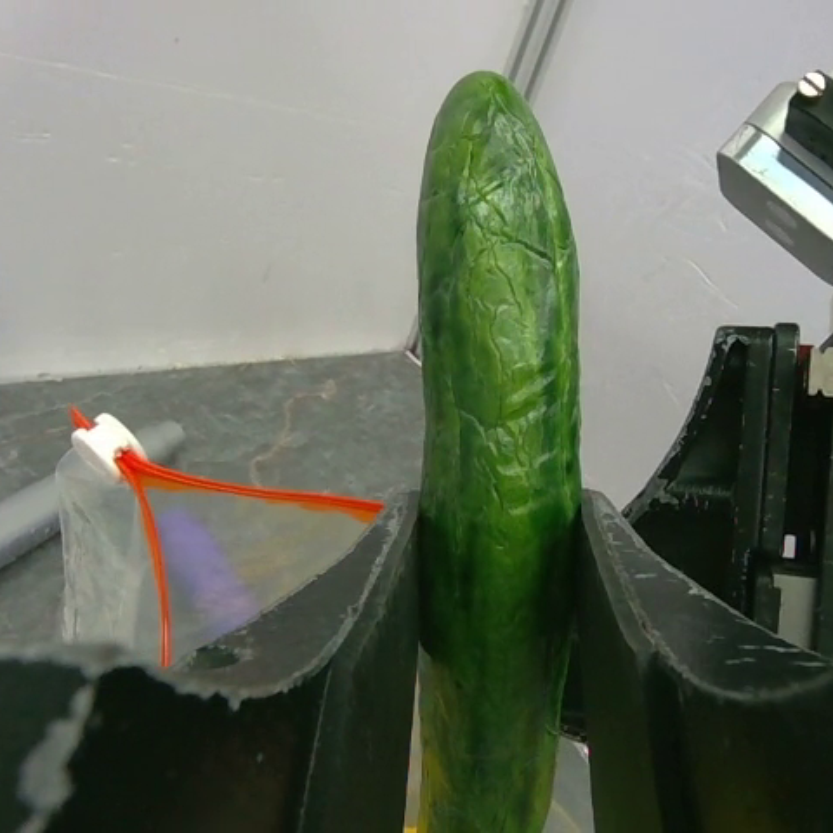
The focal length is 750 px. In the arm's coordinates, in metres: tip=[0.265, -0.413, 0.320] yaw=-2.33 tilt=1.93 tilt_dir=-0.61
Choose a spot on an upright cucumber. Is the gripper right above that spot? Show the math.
Upright cucumber: pixel (495, 313)
Spot straight below the gripper: (503, 512)
Error right in the image ~ -0.017 m
Error up in the image ~ -0.009 m (measured parallel to the ground, though from here the point appears above the landing spot)
Image right, in the arm's axes = (cos(yaw), sin(yaw)) = (cos(-2.33), sin(-2.33)) = (-0.688, -0.725)
Image up, in the arm's axes = (-sin(yaw), cos(yaw)) = (0.725, -0.688)
Move = error right * image right + error up * image up = -0.017 * (-0.688, -0.725) + (-0.009) * (0.725, -0.688) = (0.005, 0.019) m
New position = tip + move = (0.265, -0.413) + (0.005, 0.019) = (0.270, -0.394) m
Length of the move = sqrt(0.005**2 + 0.019**2) = 0.01965 m
Lined up (within 0.02 m)? 0.01965 < 0.02, so yes
